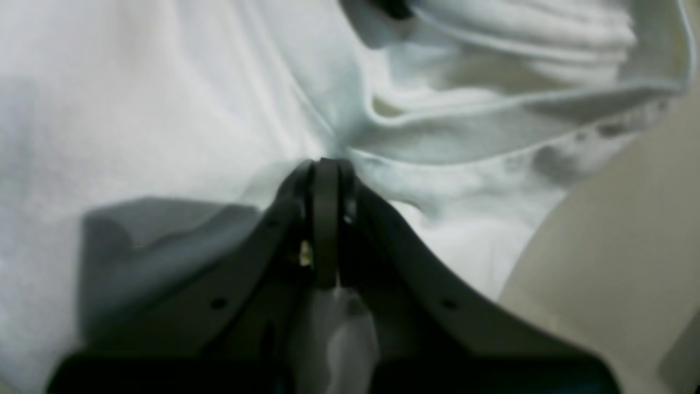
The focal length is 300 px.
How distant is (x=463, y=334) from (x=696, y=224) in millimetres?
240

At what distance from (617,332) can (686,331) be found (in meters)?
0.07

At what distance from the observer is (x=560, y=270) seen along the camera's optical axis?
15.3 cm

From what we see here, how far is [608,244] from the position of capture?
16.2 centimetres

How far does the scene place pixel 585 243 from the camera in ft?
0.51

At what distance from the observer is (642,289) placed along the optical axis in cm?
17.5

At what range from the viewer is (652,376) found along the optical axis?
0.19 meters

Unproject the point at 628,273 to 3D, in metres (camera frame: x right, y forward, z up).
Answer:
(0.159, 0.170, -0.043)

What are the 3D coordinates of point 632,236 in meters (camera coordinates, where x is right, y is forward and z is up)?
(0.159, 0.167, -0.022)

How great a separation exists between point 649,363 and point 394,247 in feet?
0.76

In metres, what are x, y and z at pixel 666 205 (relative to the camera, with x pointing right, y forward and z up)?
(0.186, 0.174, -0.005)

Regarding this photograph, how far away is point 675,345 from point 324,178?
26.5 centimetres

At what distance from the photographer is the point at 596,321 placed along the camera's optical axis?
0.539 feet

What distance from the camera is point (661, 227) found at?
17.5 centimetres

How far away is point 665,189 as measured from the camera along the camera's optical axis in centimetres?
17.2

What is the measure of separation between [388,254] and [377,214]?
0.02 meters

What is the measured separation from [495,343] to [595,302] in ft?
0.54

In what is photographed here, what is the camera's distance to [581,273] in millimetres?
157
